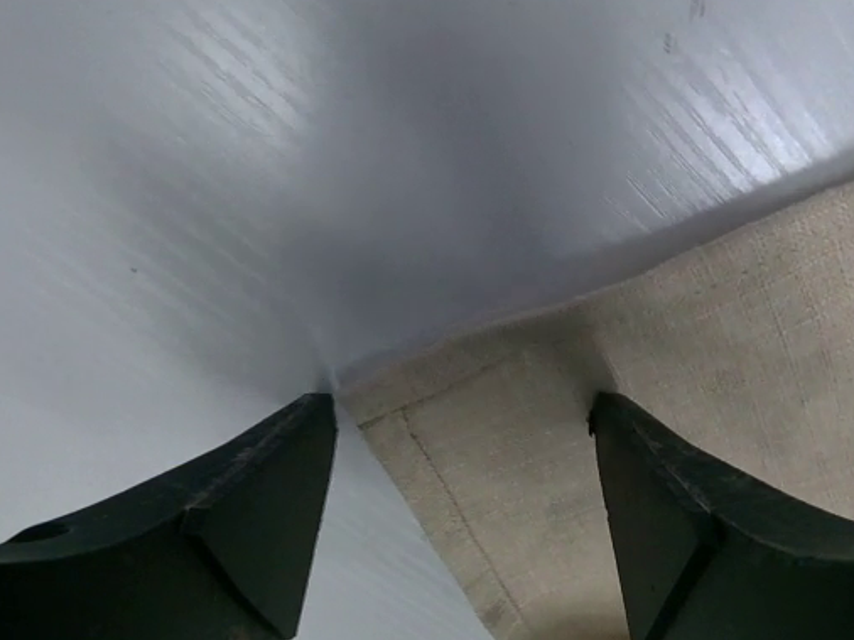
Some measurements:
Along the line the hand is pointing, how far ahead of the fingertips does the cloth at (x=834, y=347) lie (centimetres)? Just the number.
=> 0.6
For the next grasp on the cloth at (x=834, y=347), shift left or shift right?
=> right
